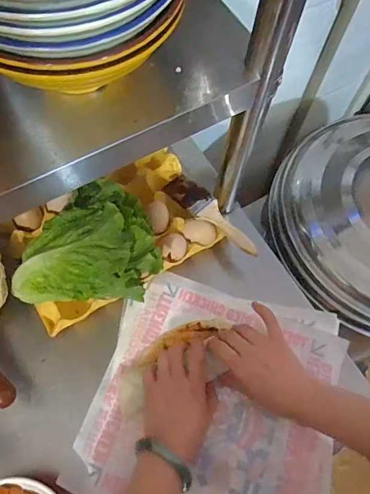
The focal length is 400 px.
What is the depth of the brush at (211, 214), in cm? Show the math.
Edges: (169, 181), (258, 253)
Real size across the line of sight: about 16.1 cm
Size in the image = sqrt((258 - 169)^2 + (253 - 181)^2) = 114 px
Distance = focal length * real size / size in the image = 400 * 16.1 / 114 = 56.5 cm
